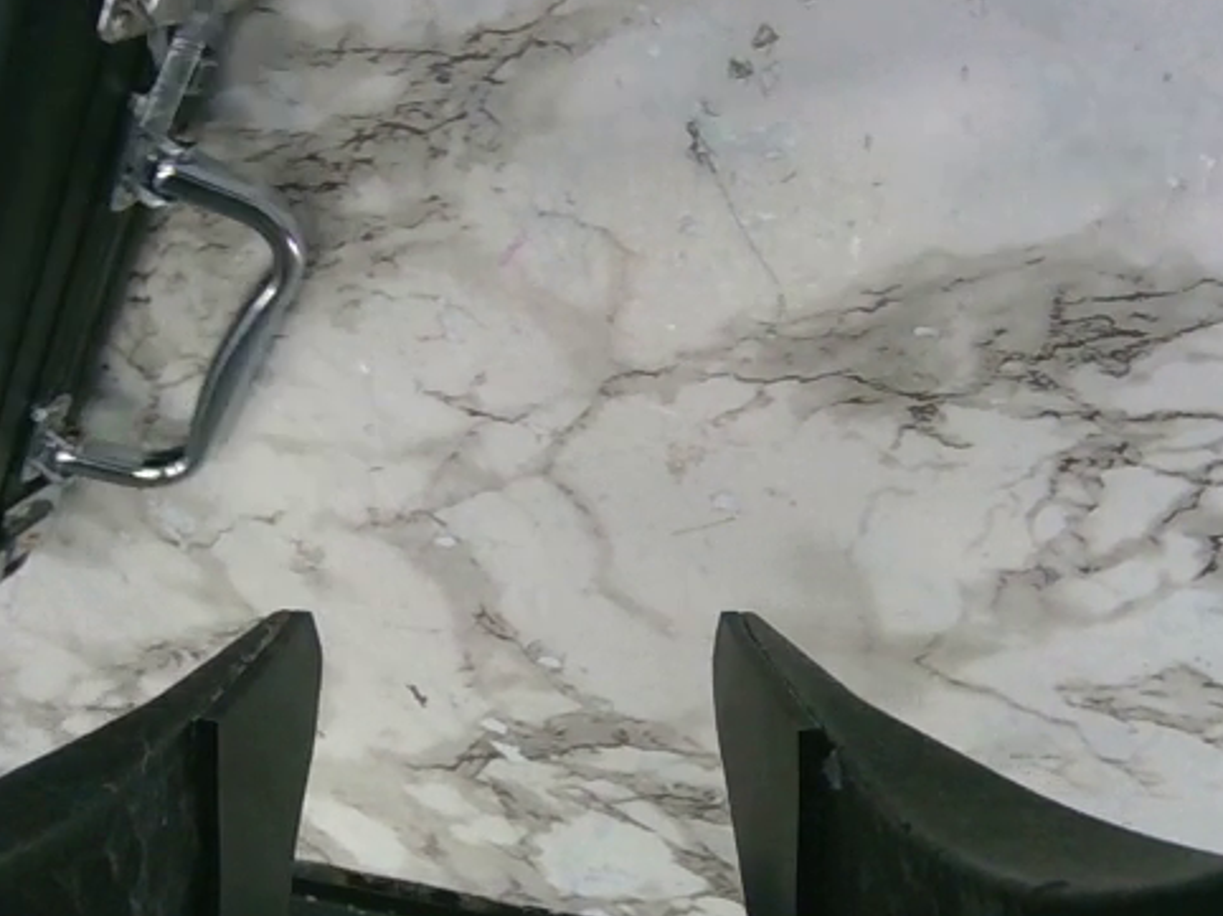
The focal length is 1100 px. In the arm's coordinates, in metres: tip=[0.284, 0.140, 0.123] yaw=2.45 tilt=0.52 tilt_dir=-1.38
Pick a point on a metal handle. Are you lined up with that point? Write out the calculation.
Metal handle: pixel (191, 181)
Spot straight below the gripper: (748, 330)
Offset right in the picture ≈ -0.119 m
Offset up in the picture ≈ 0.029 m
Picture right, in the arm's axes = (cos(yaw), sin(yaw)) = (cos(2.45), sin(2.45)) = (-0.770, 0.638)
Picture up, in the arm's axes = (-sin(yaw), cos(yaw)) = (-0.638, -0.770)
Move = offset right * picture right + offset up * picture up = -0.119 * (-0.770, 0.638) + 0.029 * (-0.638, -0.770) = (0.073, -0.098) m
Target = tip + move = (0.284, 0.140) + (0.073, -0.098) = (0.357, 0.042) m
Length of the move = sqrt(0.073^2 + (-0.098)^2) = 0.122 m
Lined up (within 0.02 m)? 0.122 >= 0.02, so no
